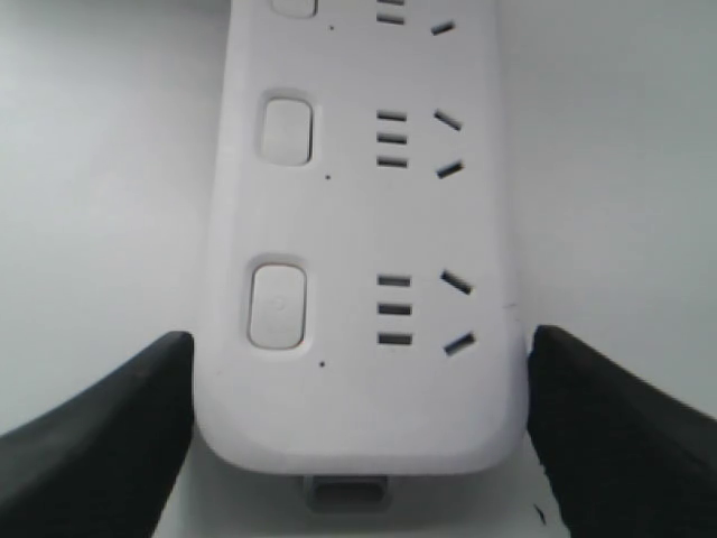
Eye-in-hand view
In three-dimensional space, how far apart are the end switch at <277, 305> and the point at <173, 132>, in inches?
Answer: 2.7 in
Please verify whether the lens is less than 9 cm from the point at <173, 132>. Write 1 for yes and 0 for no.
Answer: 0
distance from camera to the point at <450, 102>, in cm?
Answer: 14.0 cm
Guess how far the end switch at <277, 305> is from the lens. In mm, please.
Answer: 116 mm
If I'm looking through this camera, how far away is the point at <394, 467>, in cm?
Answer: 10.9 cm
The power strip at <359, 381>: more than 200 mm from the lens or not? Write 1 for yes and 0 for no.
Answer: 0
